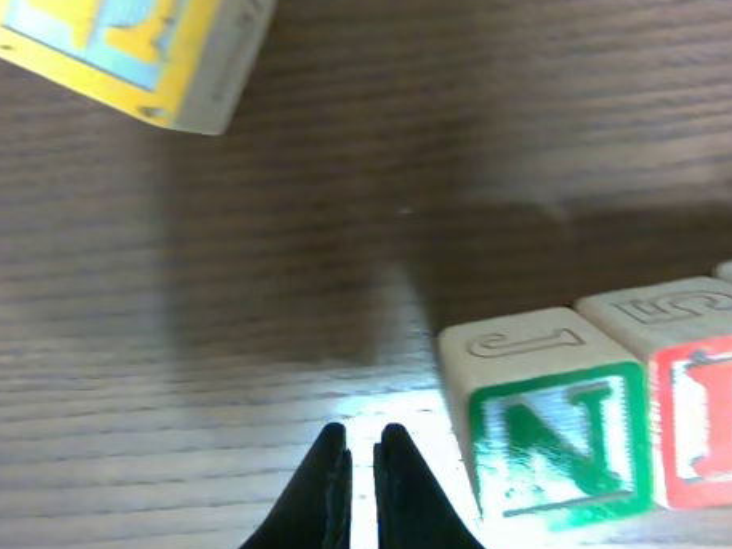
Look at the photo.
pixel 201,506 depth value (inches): 4.8
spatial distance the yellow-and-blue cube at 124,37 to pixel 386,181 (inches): 2.1
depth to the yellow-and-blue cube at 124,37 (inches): 2.7
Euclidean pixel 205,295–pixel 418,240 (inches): 1.8
